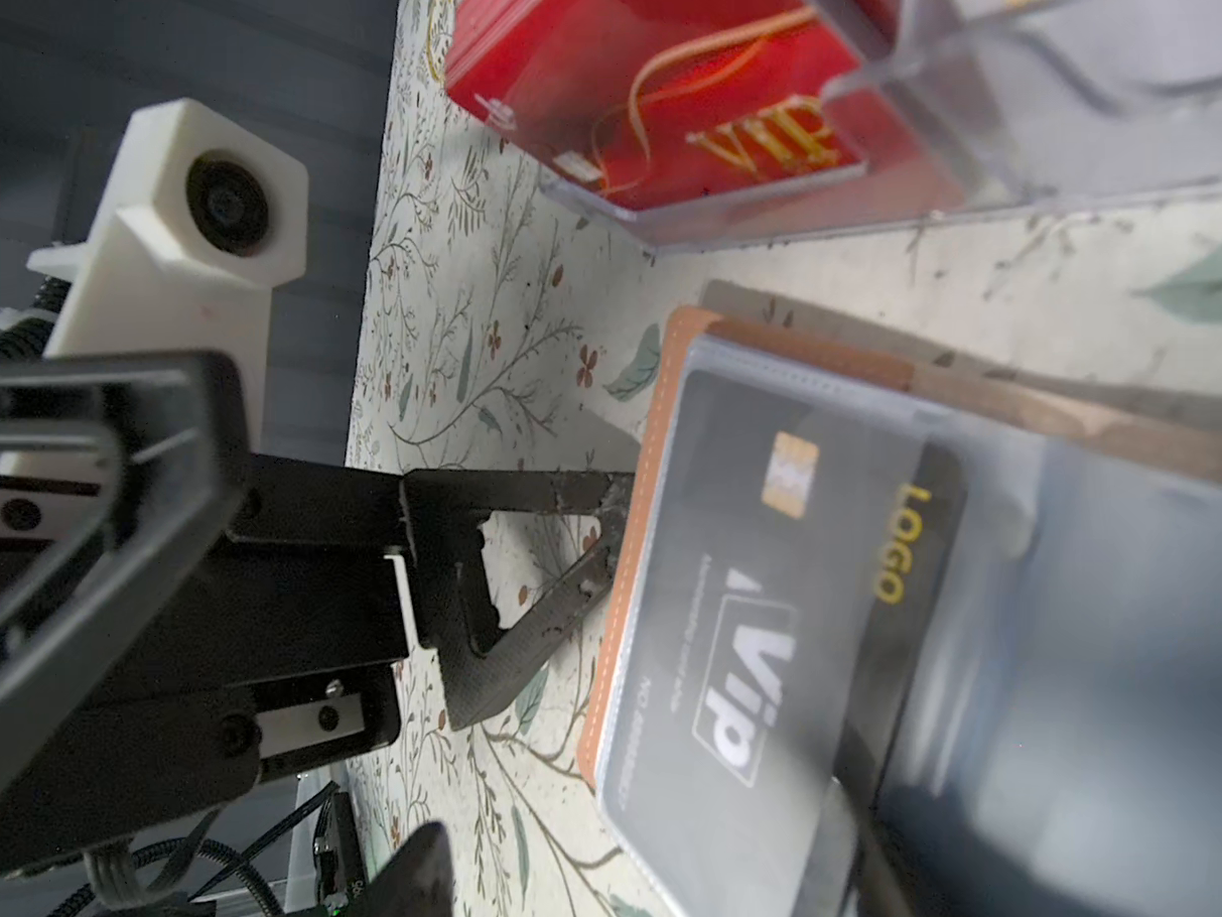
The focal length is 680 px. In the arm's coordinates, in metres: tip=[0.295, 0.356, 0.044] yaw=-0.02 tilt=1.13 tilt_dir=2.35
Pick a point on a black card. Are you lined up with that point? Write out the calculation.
Black card: pixel (773, 639)
Where the gripper would land if lowered straight down: (764, 836)
Offset right in the image ≈ 0.005 m
Offset up in the image ≈ 0.028 m
Image right, in the arm's axes = (cos(yaw), sin(yaw)) = (cos(-0.02), sin(-0.02)) = (1.000, -0.020)
Image up, in the arm's axes = (-sin(yaw), cos(yaw)) = (0.020, 1.000)
Move = offset right · image right + offset up · image up = 0.005 · (1.000, -0.020) + 0.028 · (0.020, 1.000) = (0.006, 0.028) m
Target = tip + move = (0.295, 0.356) + (0.006, 0.028) = (0.301, 0.384) m
Length of the move = √(0.006² + 0.028²) = 0.029 m
Lined up (within 0.02 m)? 0.029 ≥ 0.02, so no
